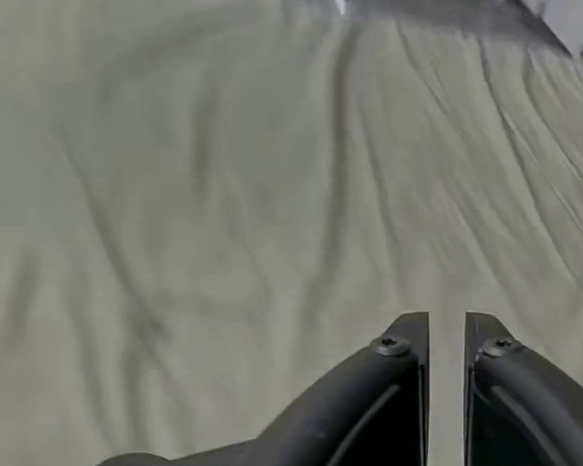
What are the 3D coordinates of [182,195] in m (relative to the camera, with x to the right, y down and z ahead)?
(-0.110, -0.033, 0.430)

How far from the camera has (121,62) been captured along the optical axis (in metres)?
0.59

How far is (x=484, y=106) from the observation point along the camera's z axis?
63.6 centimetres

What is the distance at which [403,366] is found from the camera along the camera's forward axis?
8.7 cm

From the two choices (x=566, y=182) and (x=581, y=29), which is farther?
(x=581, y=29)

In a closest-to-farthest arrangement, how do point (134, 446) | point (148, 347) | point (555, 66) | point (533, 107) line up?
point (134, 446)
point (148, 347)
point (533, 107)
point (555, 66)

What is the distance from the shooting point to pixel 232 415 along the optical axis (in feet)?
0.96

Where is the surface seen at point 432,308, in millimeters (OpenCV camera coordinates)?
(120, 70, 365)

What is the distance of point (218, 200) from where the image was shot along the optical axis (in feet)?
1.41

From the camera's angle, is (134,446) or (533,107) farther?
(533,107)

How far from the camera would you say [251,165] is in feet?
1.55

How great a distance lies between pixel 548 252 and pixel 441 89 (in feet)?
1.21

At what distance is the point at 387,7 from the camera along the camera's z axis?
8.426ft

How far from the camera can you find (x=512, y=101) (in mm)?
669

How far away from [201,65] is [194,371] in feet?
1.50

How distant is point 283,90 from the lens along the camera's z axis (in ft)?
1.94

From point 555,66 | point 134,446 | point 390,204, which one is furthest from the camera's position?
point 555,66

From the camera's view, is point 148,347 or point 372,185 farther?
point 372,185

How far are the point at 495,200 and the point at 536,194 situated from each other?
0.07 metres

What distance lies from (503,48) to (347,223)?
29.72 inches

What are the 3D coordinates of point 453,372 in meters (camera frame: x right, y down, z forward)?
(0.121, 0.118, 0.321)

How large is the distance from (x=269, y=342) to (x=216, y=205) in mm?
154

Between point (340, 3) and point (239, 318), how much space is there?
269.8 centimetres
